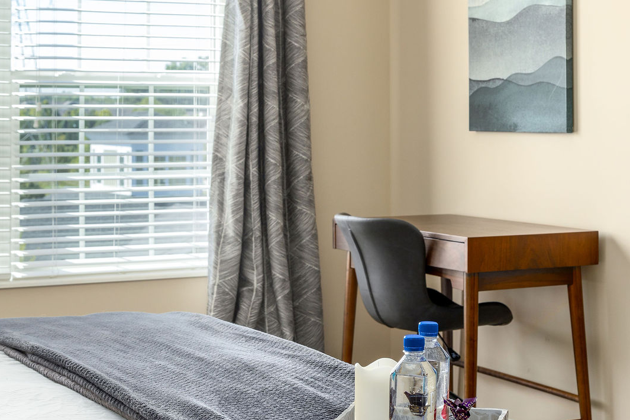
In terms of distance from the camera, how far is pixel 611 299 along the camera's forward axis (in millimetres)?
3493

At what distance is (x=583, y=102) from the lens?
3.57 metres

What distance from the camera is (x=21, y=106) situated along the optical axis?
13.1ft

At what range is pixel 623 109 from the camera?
11.2ft

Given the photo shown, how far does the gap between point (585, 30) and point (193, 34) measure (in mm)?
1646

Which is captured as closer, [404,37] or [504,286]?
[504,286]

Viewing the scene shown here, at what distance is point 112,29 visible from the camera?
13.5ft

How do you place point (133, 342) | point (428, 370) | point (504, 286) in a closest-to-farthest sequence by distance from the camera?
point (428, 370) → point (133, 342) → point (504, 286)

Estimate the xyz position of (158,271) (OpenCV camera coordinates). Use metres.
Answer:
(-0.66, 0.25, 4.27)

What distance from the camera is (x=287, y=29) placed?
14.0 ft

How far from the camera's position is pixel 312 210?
4320 millimetres

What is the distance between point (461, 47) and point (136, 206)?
1.50 meters

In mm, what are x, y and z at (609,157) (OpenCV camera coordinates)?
(1011, -182, 3466)

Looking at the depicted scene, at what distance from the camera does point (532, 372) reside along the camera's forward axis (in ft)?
12.7

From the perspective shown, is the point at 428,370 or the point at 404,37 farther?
the point at 404,37

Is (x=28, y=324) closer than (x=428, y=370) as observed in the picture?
No

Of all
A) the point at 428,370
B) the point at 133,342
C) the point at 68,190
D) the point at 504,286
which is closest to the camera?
the point at 428,370

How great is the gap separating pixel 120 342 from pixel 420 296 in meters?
1.25

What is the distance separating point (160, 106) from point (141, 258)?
640 millimetres

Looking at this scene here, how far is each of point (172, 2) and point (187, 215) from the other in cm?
91

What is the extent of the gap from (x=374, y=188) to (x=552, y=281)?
4.32ft

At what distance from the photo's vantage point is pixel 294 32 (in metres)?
4.26

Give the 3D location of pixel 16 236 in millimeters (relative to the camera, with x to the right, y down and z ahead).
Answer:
(-1180, 105, 4031)
